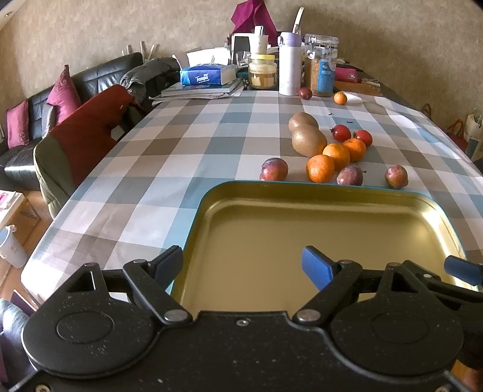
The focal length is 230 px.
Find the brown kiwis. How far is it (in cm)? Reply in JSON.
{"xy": [308, 140], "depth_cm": 33.1}
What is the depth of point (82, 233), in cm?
25.4
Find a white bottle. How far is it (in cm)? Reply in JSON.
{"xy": [289, 65], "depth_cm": 54.6}
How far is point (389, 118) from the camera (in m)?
0.50
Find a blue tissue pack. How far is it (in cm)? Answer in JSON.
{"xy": [208, 75], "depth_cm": 64.0}
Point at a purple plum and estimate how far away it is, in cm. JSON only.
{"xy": [274, 169], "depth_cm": 29.2}
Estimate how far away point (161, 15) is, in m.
1.30
